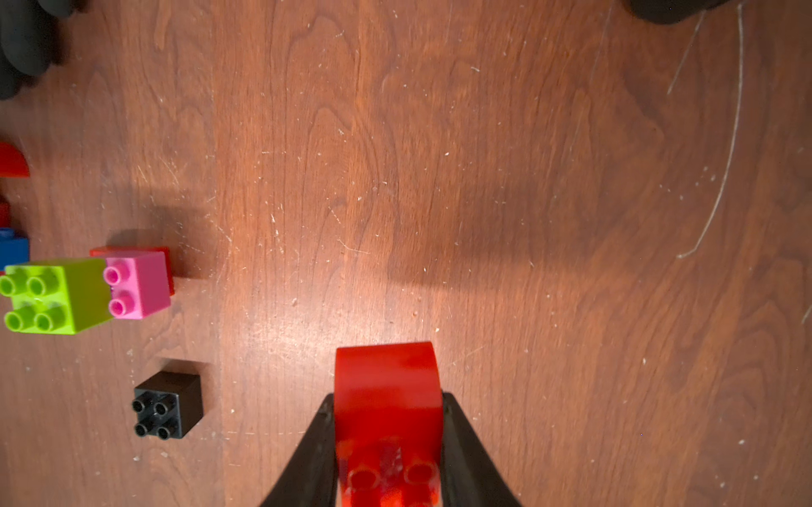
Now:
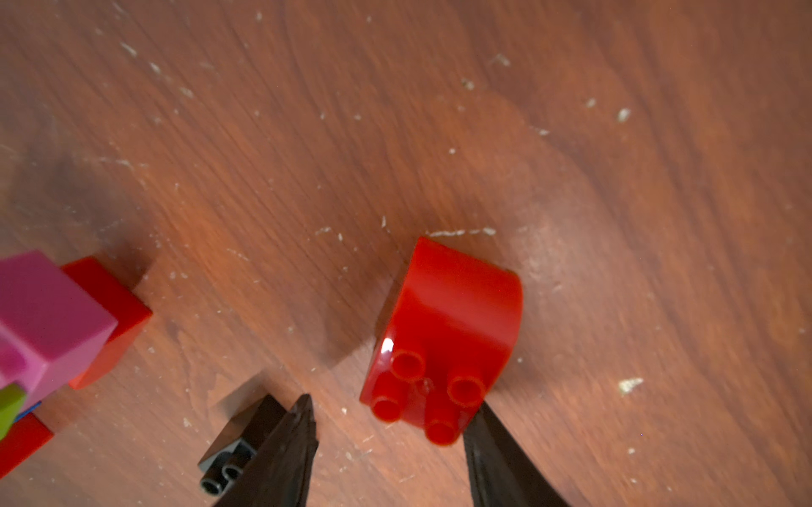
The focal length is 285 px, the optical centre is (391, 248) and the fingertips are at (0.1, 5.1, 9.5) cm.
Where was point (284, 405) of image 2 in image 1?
[201, 385]
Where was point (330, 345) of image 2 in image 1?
[253, 379]
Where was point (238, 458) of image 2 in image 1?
[167, 401]
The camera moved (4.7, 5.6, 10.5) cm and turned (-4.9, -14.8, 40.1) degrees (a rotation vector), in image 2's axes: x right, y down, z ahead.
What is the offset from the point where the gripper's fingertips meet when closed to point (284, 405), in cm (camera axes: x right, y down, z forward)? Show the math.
Same point in image 1: (201, 385)
Lens distortion: small, but non-square pixels can throw off triangulation
Depth: about 12.0 cm
Right of the camera: about -4.5 cm
Down from the camera: about 6.2 cm
Offset = (right, down, depth) - fingertips = (-4.5, 6.2, 12.0) - (0.1, 5.1, 9.5) = (-4.6, 1.1, 2.5) cm
Between the fingers? no
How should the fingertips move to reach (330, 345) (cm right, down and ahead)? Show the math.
Same point in image 1: (253, 379)
Lens distortion: small, but non-square pixels can throw off triangulation
Depth: about 10.7 cm
Right of the camera: about -2.3 cm
Down from the camera: about 3.4 cm
Offset = (right, down, depth) - fingertips = (-2.3, 3.4, 10.7) - (0.1, 5.1, 9.5) = (-2.4, -1.7, 1.2) cm
Between the fingers? no
